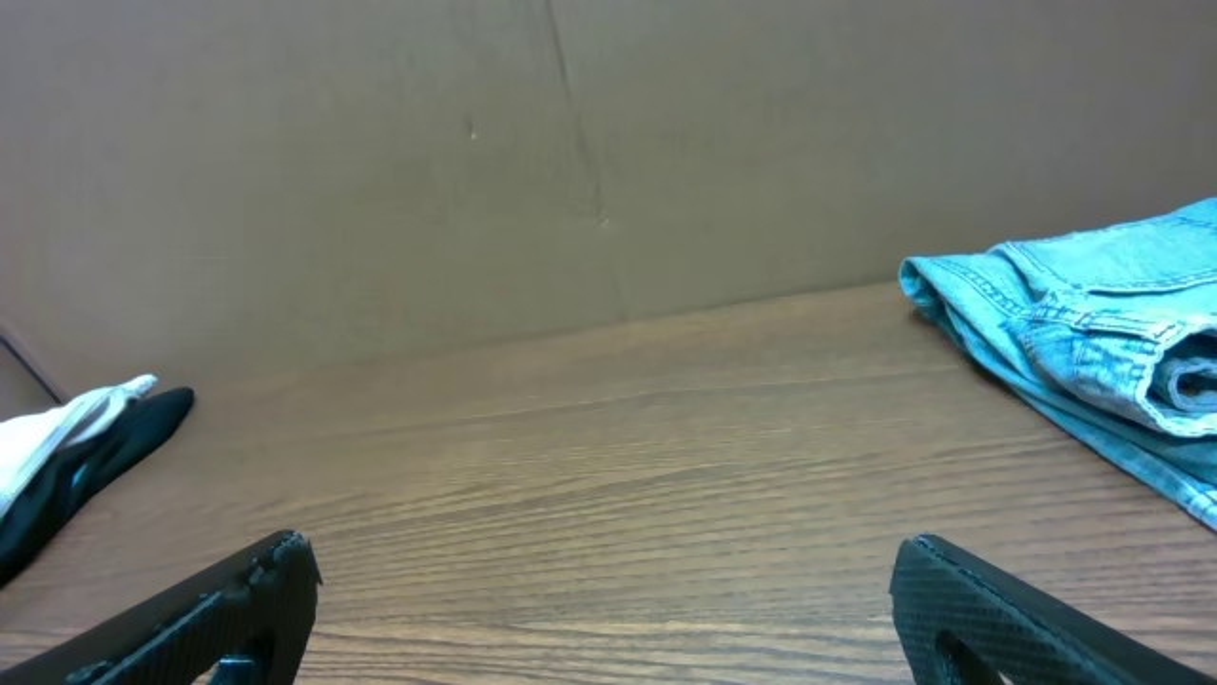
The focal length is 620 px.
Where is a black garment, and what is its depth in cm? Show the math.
Location: (82, 469)
Endpoints: (63, 452), (98, 490)
Apparent span = √((98 − 63)² + (490 − 452)²) = 52 px
Actual span ≈ 5.2 cm
Distance = focal length × actual span / apparent span = 620 × 5.2 / 52 = 62.0 cm
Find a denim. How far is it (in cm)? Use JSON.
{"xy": [1079, 311], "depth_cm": 33.8}
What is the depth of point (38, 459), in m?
0.569
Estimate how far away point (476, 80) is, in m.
0.550
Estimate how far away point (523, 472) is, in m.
0.452
